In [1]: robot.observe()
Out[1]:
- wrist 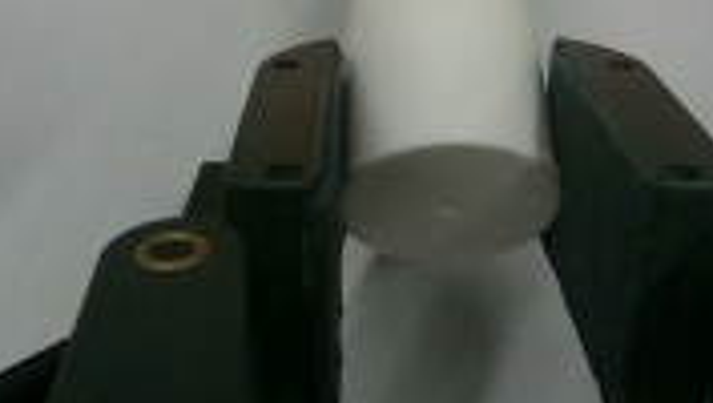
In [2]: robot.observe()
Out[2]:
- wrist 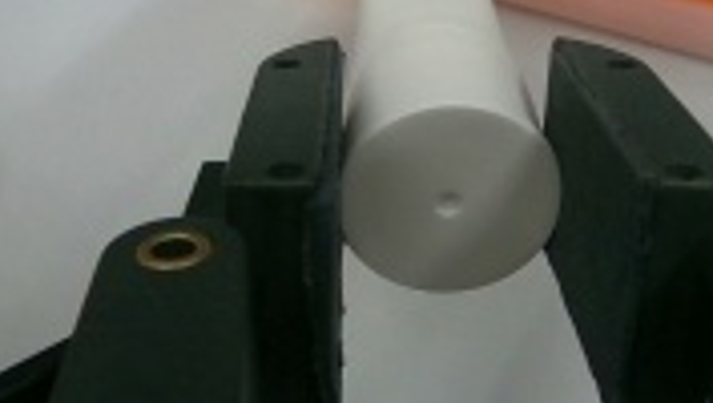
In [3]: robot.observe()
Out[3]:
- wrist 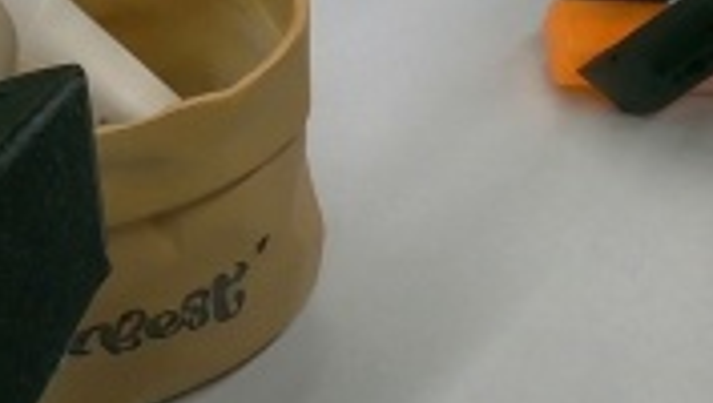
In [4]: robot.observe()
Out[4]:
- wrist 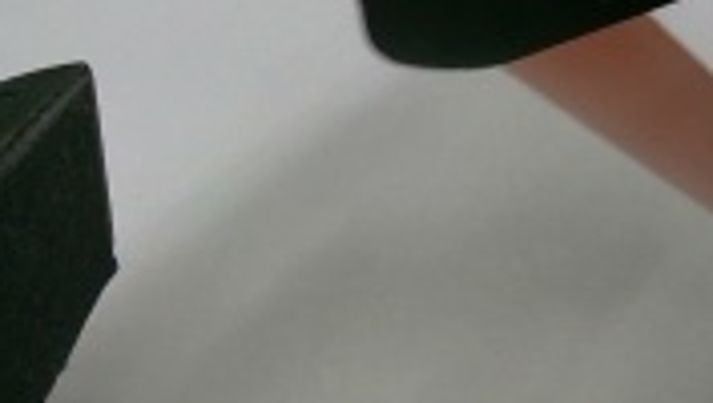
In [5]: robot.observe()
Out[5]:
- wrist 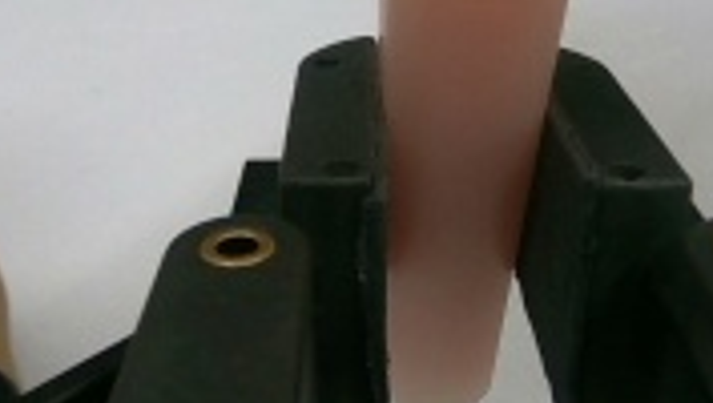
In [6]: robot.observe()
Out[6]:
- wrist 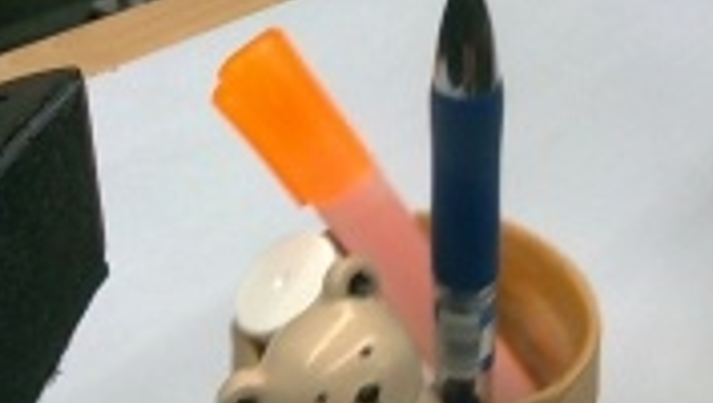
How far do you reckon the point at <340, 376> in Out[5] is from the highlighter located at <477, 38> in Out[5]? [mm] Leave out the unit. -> 37
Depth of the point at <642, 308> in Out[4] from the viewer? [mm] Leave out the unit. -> 207
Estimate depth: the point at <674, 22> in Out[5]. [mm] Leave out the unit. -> 284
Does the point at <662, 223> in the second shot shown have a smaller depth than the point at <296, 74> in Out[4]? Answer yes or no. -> Yes.
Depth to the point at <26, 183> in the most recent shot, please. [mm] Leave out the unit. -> 87
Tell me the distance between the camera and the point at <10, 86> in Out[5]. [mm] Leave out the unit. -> 233
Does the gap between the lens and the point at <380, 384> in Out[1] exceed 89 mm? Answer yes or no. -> Yes.
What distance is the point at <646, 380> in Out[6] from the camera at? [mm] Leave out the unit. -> 271
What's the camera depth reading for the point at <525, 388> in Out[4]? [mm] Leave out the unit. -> 188
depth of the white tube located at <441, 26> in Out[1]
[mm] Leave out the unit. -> 95
